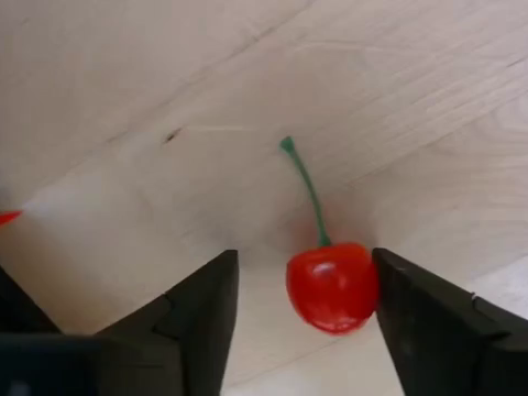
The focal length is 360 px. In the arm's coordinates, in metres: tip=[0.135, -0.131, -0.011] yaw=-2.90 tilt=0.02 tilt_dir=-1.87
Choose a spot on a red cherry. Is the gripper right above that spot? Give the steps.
Red cherry: pixel (332, 287)
Where the gripper would land: (295, 264)
Gap right in the image: about 0.008 m
Gap up in the image: about 0.001 m
Image right, in the arm's axes = (cos(yaw), sin(yaw)) = (cos(-2.90), sin(-2.90)) = (-0.971, -0.239)
Image up, in the arm's axes = (-sin(yaw), cos(yaw)) = (0.239, -0.971)
Move = gap right * image right + gap up * image up = 0.008 * (-0.971, -0.239) + 0.001 * (0.239, -0.971) = (-0.008, -0.003) m
New position = tip + move = (0.135, -0.131) + (-0.008, -0.003) = (0.127, -0.134) m
Length of the move = sqrt((-0.008)^2 + (-0.003)^2) = 0.009 m
Lined up (within 0.02 m)? 0.009 < 0.02, so yes
